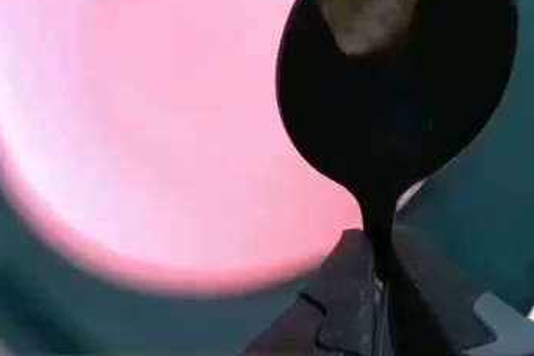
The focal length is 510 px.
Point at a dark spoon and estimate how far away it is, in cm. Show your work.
Location: (389, 99)
Opposite edges: (293, 7), (479, 131)
Span in pixels = √((479 - 293)² + (131 - 7)²) = 224 px
Actual span ≈ 4.3 cm
Distance from the camera = focal length × actual span / span in pixels = 510 × 4.3 / 224 = 9.8 cm
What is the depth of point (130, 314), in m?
0.236
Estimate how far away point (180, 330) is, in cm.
22.9
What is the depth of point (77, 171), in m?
0.237
